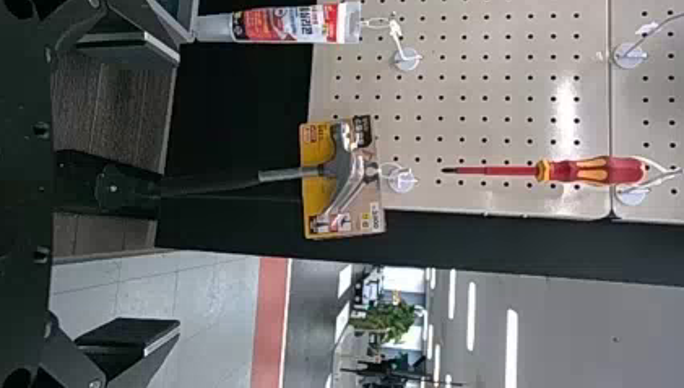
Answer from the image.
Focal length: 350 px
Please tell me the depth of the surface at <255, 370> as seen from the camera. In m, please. 2.77 m or so.
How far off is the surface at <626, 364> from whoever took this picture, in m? Close to 2.48 m.
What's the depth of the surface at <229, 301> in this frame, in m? Estimated at 2.35 m.
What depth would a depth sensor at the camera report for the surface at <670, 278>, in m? Somewhere near 0.44 m.
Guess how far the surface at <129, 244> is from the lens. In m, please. I'd say 0.53 m.
